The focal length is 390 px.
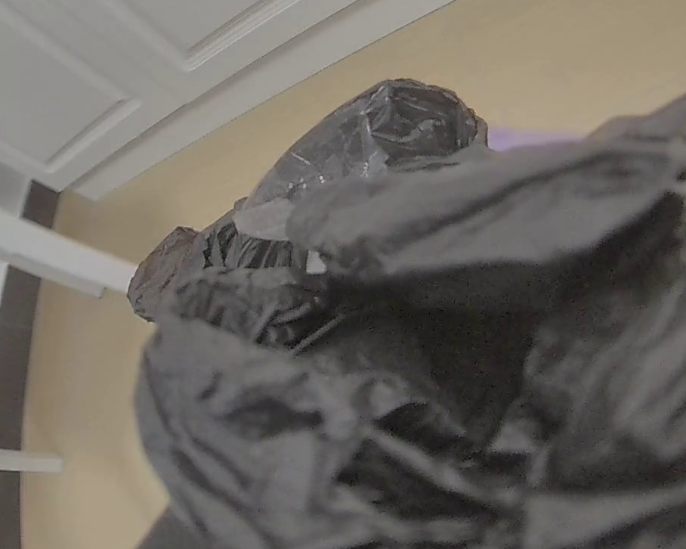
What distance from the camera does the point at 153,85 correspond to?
1.616ft

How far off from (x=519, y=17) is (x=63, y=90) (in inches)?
26.14

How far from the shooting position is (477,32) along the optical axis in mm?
423

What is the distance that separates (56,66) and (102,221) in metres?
0.39

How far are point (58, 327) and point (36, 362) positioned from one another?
10.4cm

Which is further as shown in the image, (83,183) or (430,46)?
(83,183)

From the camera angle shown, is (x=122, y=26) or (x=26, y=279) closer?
(x=122, y=26)

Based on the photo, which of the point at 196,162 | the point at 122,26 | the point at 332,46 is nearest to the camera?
the point at 122,26

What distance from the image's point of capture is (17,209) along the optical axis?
0.75 metres

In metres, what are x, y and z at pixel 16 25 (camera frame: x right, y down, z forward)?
(-0.432, -0.294, 0.335)

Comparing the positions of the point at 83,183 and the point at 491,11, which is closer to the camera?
the point at 491,11

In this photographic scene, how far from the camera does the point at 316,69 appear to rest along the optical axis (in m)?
0.54

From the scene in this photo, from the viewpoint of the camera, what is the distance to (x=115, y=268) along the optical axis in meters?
0.34

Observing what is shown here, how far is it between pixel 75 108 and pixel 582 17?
74.1 cm

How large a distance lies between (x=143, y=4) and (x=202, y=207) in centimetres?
31.9

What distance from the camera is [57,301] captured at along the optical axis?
765 millimetres

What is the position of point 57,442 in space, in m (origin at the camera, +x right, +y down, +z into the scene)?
(-0.524, 0.358, 0.644)

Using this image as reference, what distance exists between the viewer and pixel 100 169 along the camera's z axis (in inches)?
26.69

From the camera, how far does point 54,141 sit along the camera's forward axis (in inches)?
22.08

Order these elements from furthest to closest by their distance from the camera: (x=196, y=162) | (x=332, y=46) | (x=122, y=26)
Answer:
1. (x=196, y=162)
2. (x=332, y=46)
3. (x=122, y=26)

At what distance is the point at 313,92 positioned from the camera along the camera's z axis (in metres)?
0.54

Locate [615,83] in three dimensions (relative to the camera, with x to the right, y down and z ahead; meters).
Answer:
(0.291, -0.177, 0.332)

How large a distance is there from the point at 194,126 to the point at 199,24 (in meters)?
0.22
